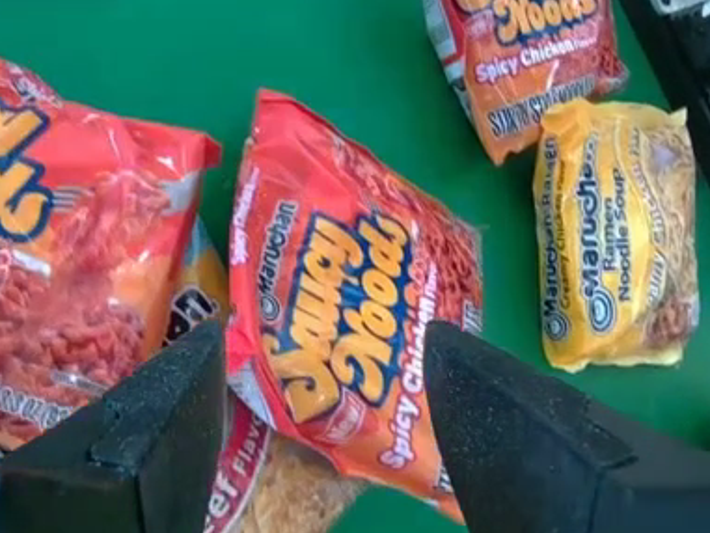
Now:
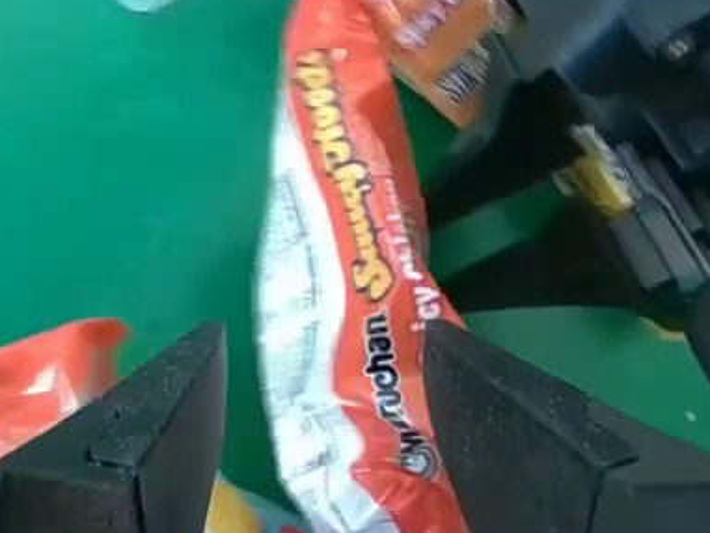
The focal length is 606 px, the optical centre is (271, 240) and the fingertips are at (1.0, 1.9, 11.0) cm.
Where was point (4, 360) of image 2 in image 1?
[147, 131]
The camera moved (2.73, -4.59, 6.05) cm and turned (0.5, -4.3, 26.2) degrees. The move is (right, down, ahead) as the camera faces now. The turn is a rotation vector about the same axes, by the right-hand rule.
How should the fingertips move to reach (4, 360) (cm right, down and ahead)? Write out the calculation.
In image 1: (147, 131)
Lens distortion: small
Corrected for the turn = (147, 131) rotated by (-0.5, 4.3, -26.2) degrees = (159, 193)
Disparity in y = 193 - 360 = -167 px
Pixels from centre = 193 - 240 = -47 px
Depth = (focal length × move down - pixels from centre × move ahead) / disparity = (606 × (-4.59) - (-47) × 6.05) / (-167) = (-2781.54 - (-284.35)) / (-167) = -2497.19 / (-167) = 15.0 cm
Right of the camera = (x - centre x) × depth / focal length = (4 - 271) × 15.0 / 606 = -6.6 cm
Down from the camera = (y - centre y) × depth / focal length = (360 - 240) × 15.0 / 606 = 3.0 cm
From the fingertips = (right, down, depth) - fingertips = (-6.6, 3.0, 15.0) - (1.0, 1.9, 11.0) = (-7.6, 1.1, 4.0) cm
Between the fingers? no
